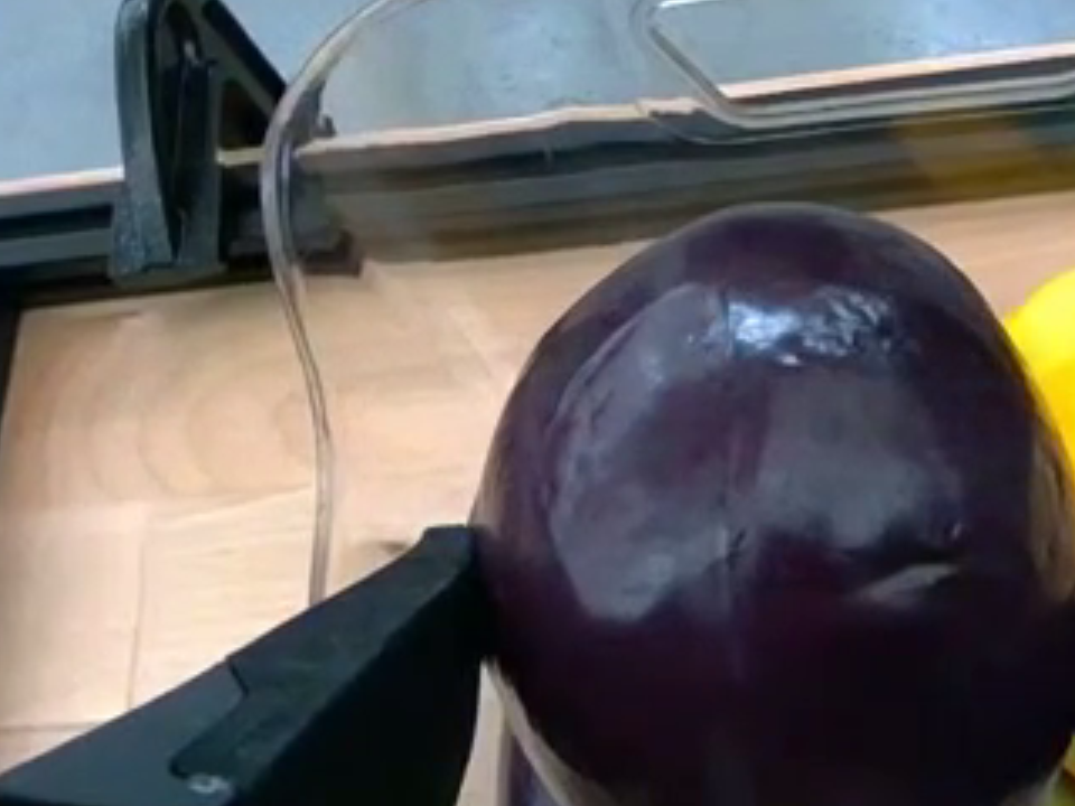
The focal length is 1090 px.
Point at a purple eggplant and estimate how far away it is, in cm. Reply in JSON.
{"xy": [787, 545], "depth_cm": 8.6}
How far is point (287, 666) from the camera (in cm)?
7.6
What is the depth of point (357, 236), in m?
0.260
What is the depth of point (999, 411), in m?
0.093
